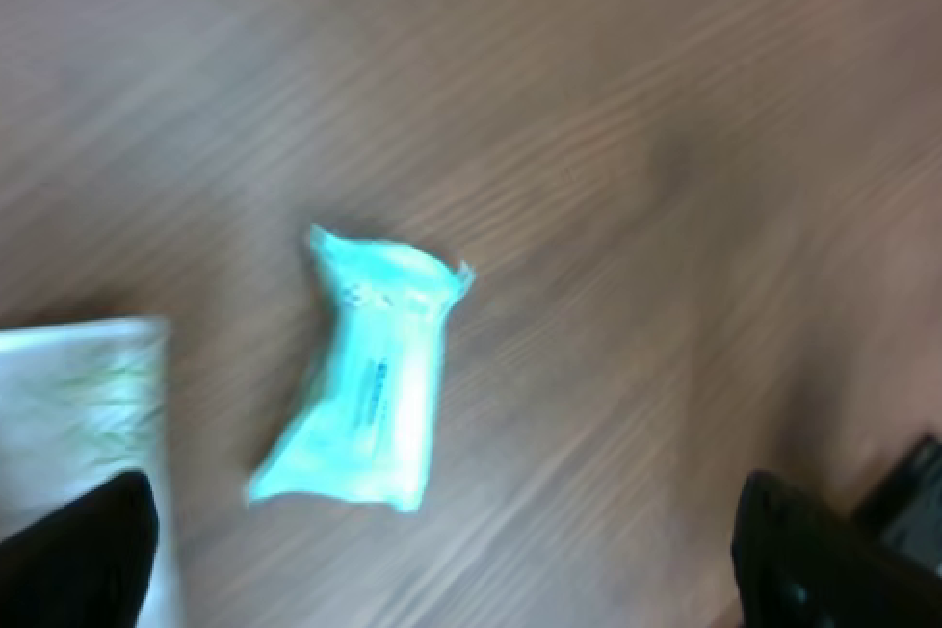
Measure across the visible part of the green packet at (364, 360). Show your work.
Physical size ≈ 12.5 cm
Edges: (334, 497), (391, 243)
Size in the image = √((391 - 334)² + (497 - 243)²) = 260 px
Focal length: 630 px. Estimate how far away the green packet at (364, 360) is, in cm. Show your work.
Distance from the camera = focal length · physical size / size in the image = 630 · 12.5 / 260 = 30.3 cm
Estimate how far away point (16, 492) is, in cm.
25.8
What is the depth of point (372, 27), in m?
0.303
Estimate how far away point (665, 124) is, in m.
0.373
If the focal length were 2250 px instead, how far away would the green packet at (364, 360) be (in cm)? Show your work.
Distance from the camera = focal length · physical size / size in the image = 2250 · 12.5 / 260 = 108.2 cm
